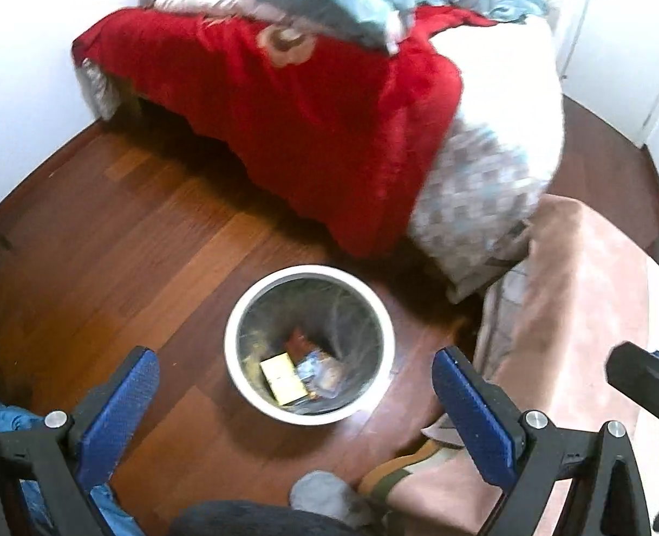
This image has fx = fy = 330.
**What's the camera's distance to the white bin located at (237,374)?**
About 16.9 inches.

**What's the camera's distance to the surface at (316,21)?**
About 19.8 inches.

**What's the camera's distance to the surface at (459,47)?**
About 26.2 inches.

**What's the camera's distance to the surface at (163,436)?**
About 23.4 inches.

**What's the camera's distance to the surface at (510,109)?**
About 18.8 inches.

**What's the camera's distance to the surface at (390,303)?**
About 32.0 inches.

